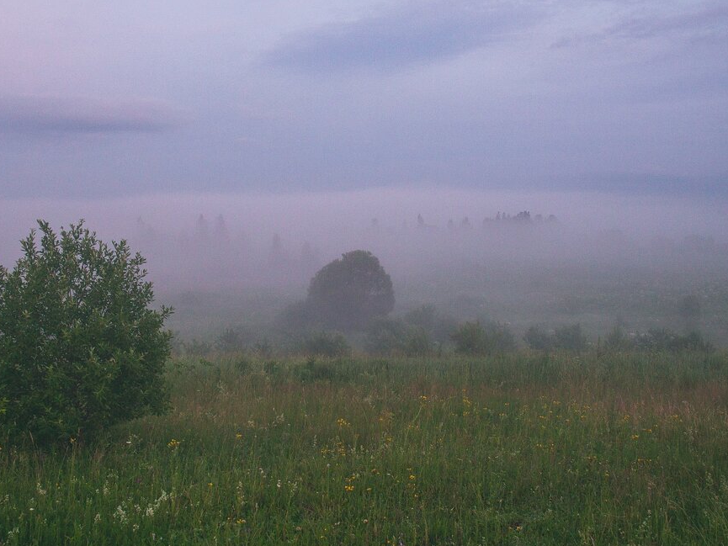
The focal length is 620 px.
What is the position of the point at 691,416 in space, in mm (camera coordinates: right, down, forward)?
(4158, 1838, 8186)

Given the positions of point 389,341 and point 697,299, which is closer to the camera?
point 389,341

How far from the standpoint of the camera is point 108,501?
487 centimetres

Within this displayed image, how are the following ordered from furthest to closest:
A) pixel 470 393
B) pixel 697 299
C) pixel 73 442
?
pixel 697 299 > pixel 470 393 > pixel 73 442

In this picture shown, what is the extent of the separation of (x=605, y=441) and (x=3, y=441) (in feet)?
21.2

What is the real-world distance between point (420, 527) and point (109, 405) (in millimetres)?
3371

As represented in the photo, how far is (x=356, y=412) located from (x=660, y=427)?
3.81 m

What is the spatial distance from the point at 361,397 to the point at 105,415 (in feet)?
14.7

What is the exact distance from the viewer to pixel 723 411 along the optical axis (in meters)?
8.97

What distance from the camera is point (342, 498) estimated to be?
5.25 meters

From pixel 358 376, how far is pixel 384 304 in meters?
45.7

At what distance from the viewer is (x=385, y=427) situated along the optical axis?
7772mm

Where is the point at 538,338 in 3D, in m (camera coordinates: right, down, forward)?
(10.07, 3.83, 36.66)

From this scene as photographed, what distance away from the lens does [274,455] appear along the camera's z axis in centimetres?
652

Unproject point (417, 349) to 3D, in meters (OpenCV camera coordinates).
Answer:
(2.09, 3.02, 24.51)

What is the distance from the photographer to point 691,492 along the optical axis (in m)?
5.70

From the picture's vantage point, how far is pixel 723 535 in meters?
4.70

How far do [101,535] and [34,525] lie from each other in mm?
562

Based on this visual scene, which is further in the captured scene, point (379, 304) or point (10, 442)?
point (379, 304)

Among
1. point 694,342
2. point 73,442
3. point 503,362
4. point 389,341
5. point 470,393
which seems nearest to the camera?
point 73,442

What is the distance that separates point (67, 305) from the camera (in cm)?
626

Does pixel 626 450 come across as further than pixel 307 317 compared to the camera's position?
No

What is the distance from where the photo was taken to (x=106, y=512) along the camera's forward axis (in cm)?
467
